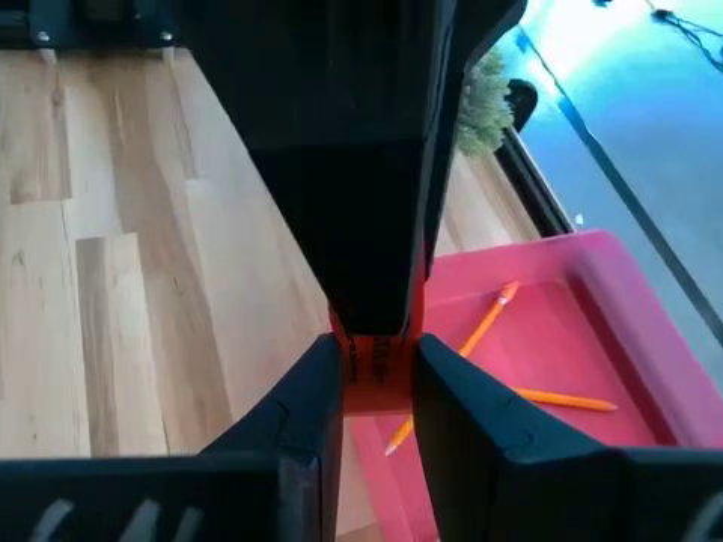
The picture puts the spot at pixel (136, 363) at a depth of 32.3 cm.
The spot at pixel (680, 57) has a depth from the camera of 261.7 cm.
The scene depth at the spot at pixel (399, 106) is 6.4 cm.
